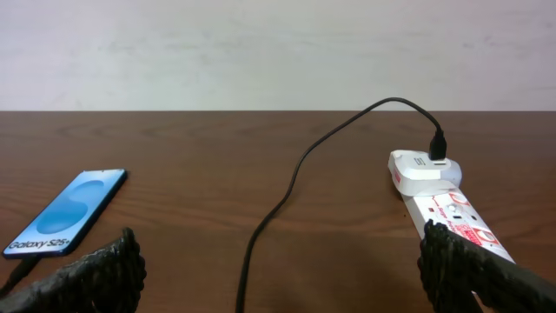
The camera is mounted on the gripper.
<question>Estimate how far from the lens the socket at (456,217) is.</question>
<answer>about 288 mm</answer>
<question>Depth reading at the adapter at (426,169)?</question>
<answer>about 312 mm</answer>
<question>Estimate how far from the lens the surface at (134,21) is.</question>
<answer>about 555 mm</answer>
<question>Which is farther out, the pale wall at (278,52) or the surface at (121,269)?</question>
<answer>the pale wall at (278,52)</answer>
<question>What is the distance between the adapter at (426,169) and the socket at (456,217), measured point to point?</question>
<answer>about 57 mm</answer>
